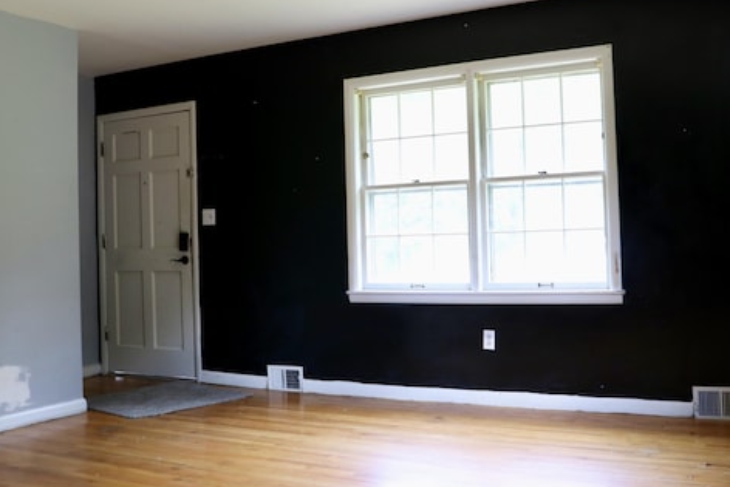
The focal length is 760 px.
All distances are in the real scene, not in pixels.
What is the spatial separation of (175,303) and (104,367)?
0.95 m

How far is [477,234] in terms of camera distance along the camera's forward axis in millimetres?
4755

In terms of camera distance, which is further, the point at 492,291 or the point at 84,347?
the point at 84,347

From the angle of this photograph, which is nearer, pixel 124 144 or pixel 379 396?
pixel 379 396

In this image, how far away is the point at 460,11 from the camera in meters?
4.76

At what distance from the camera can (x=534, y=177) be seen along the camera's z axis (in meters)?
4.62

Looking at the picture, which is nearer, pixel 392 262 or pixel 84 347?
pixel 392 262

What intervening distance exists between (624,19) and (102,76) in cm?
413

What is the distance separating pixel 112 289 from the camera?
20.6 feet

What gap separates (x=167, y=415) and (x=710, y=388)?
316cm

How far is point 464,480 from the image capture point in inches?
129

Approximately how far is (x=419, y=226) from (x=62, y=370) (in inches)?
95.7

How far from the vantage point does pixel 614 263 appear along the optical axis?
442 cm

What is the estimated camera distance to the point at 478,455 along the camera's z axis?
3.64 meters

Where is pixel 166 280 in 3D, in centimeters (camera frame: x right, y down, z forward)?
(-156, 29, 600)

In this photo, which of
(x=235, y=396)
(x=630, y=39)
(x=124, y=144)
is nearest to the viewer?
(x=630, y=39)

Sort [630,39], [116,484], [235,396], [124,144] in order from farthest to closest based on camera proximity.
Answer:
[124,144] → [235,396] → [630,39] → [116,484]

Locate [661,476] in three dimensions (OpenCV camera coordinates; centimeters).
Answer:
(124, 98, 323)

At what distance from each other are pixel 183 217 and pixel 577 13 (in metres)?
3.24

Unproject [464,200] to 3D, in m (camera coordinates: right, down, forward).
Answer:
(0.64, -0.28, 4.85)

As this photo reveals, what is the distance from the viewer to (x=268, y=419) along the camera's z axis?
454 cm

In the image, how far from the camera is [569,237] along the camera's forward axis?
456 centimetres

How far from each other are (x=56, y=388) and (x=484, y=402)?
8.69 ft
